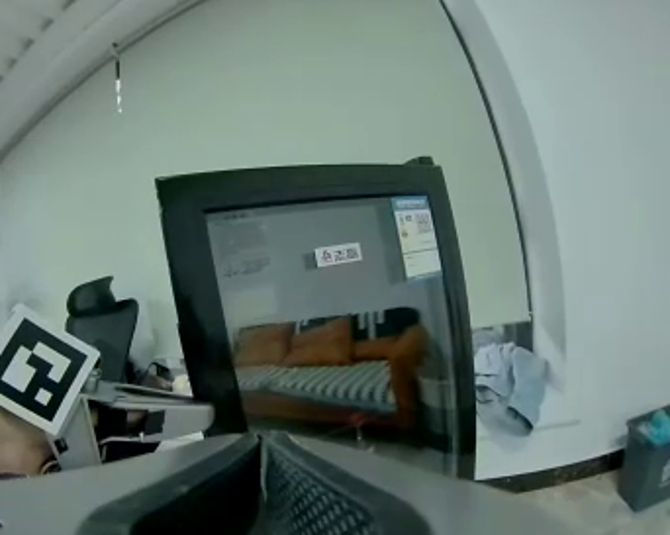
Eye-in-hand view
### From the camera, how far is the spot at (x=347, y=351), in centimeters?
Its depth is about 34.2 centimeters.

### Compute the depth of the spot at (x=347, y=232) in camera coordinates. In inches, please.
Looks like 13.7 inches.

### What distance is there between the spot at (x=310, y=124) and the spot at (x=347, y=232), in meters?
Looks like 1.038 meters.

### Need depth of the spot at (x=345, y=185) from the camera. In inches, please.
Looks like 13.8 inches.

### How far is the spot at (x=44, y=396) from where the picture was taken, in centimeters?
12.3 centimeters or so.

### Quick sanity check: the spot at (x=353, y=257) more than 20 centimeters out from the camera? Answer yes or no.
Yes

